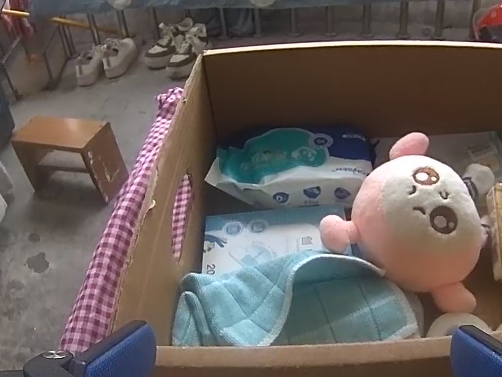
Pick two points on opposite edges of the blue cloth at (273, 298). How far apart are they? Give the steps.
Physical span: about 13.7 cm
Opposite edges: (178, 302), (403, 294)
Span in pixels = sqrt((403 - 178)^2 + (302 - 294)^2) = 225 px
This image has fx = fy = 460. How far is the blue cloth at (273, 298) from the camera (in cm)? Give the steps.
Distance from the camera = focal length * physical span / span in pixels = 460 * 13.7 / 225 = 28.0 cm
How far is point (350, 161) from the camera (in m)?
0.356
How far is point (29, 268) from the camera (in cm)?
94.9
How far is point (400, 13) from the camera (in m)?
1.622
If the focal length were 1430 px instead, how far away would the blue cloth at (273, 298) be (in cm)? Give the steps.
Distance from the camera = focal length * physical span / span in pixels = 1430 * 13.7 / 225 = 87.1 cm
